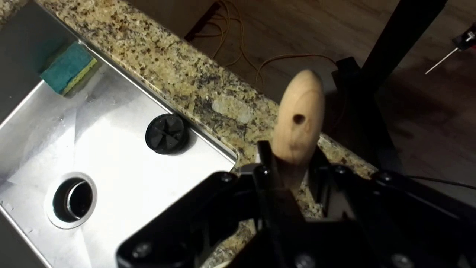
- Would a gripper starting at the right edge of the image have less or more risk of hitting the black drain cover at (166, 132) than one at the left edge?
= less
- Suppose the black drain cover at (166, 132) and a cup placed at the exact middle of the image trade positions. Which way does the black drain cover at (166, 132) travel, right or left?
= right
